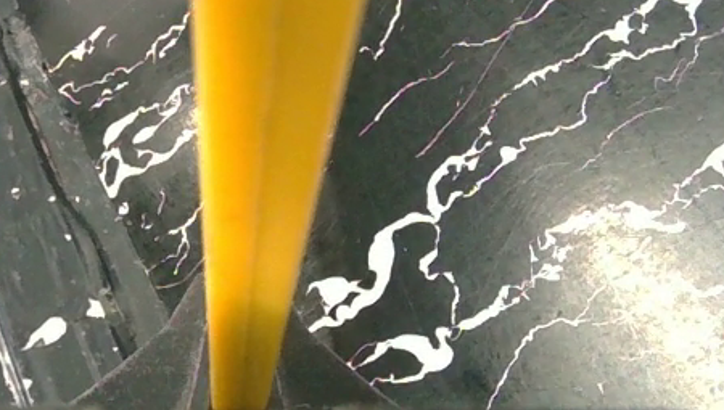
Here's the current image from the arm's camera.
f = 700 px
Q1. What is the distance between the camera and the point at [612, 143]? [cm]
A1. 31 centimeters.

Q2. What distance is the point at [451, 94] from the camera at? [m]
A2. 0.33 meters.

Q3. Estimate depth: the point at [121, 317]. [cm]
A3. 35 centimeters.

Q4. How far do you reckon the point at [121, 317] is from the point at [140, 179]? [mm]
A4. 75 millimeters.

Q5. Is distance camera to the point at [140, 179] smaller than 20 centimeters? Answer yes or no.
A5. No.

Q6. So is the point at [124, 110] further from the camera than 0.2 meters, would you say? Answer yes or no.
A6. Yes.

